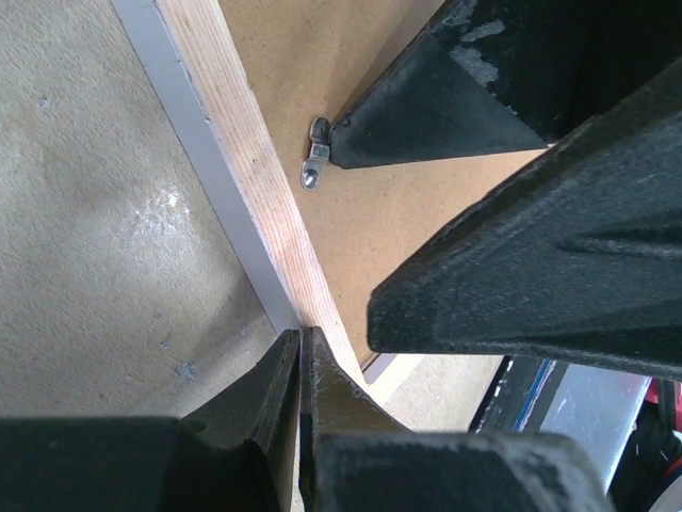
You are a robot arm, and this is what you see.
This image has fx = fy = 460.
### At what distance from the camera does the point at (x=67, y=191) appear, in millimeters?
107 millimeters.

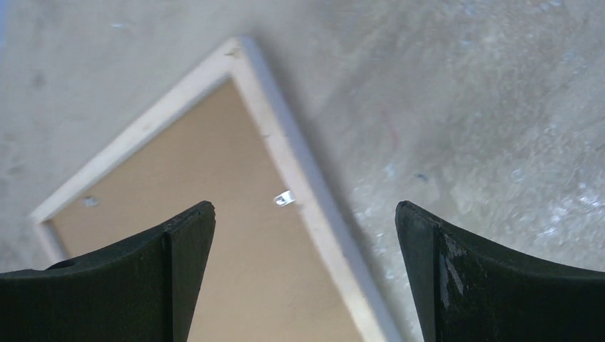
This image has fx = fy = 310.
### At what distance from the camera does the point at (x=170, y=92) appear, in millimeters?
241 millimeters.

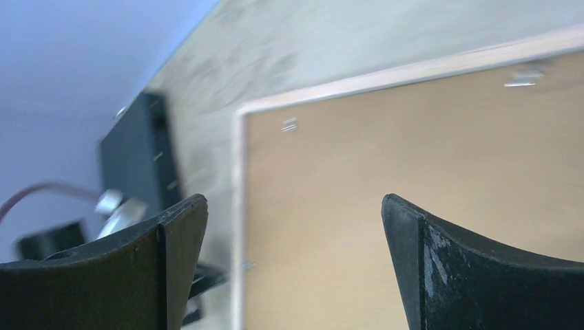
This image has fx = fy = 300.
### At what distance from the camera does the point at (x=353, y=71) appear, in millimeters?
323 millimeters.

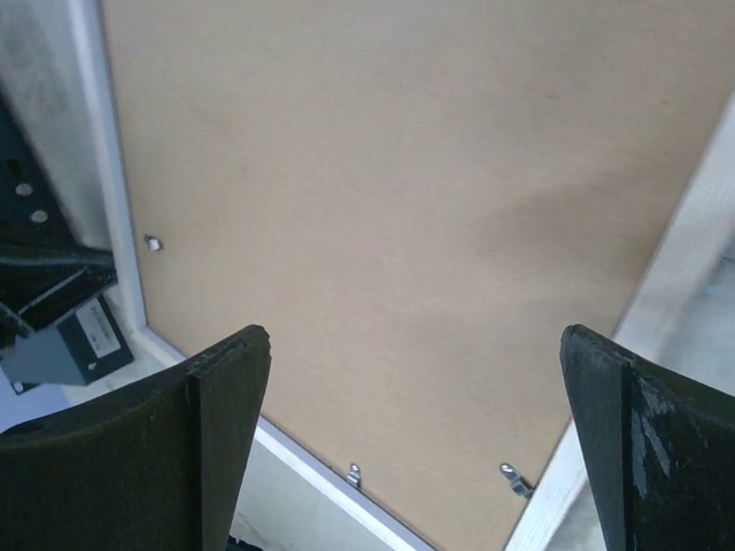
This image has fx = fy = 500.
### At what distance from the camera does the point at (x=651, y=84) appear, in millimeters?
140 millimeters.

